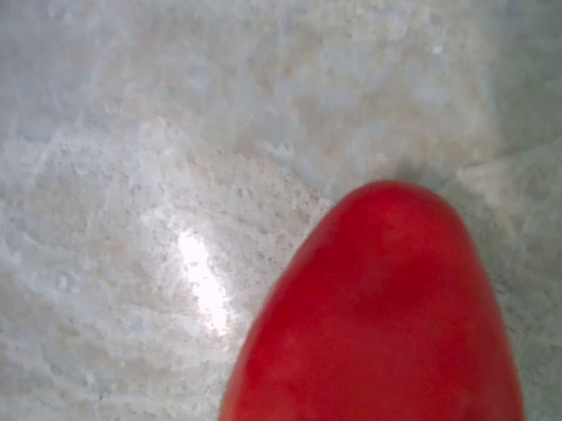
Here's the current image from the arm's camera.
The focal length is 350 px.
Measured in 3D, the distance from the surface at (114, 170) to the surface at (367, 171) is 2.6 inches.
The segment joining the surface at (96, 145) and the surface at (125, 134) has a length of 0.3 inches.
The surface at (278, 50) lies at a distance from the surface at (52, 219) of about 2.9 inches.
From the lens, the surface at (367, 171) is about 3.4 inches away.
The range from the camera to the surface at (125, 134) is 4.0 inches.
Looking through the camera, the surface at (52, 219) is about 4.3 inches away.
